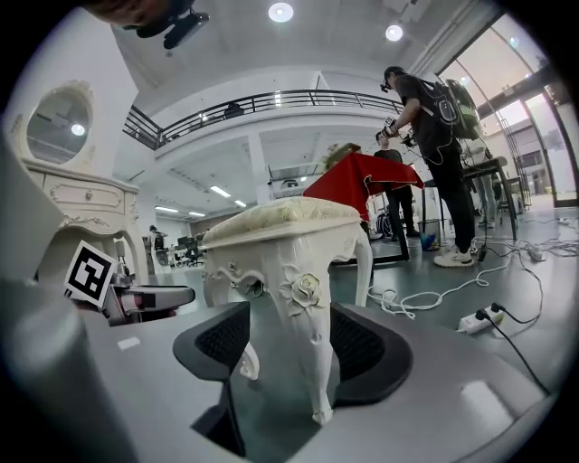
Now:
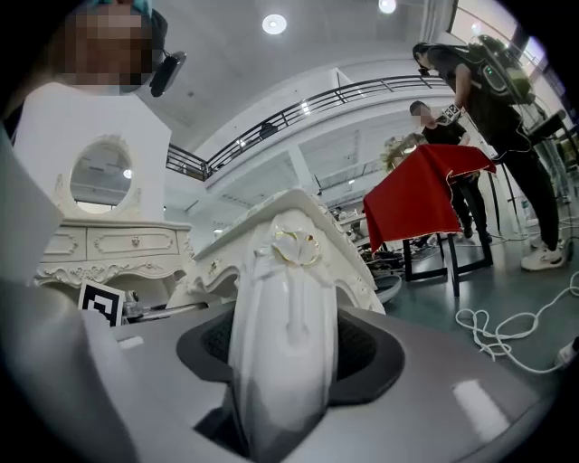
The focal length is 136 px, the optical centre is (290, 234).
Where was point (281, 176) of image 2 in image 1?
[236, 160]
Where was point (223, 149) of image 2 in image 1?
[182, 120]
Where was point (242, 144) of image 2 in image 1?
[204, 118]
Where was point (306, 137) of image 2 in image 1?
[269, 127]
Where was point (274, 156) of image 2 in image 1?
[233, 139]
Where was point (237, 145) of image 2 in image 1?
[198, 118]
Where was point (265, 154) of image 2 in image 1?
[225, 134]
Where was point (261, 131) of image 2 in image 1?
[226, 110]
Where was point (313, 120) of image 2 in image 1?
[280, 113]
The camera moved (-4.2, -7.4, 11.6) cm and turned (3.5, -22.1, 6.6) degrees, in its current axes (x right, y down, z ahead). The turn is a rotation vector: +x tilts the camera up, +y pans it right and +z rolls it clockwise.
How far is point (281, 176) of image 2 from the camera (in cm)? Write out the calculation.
In image 1: (236, 160)
Lens distortion: too large to triangulate
Estimated depth ≈ 338.1 cm
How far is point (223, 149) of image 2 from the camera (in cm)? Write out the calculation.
In image 1: (182, 120)
Lens distortion: too large to triangulate
Estimated depth ≈ 307.1 cm
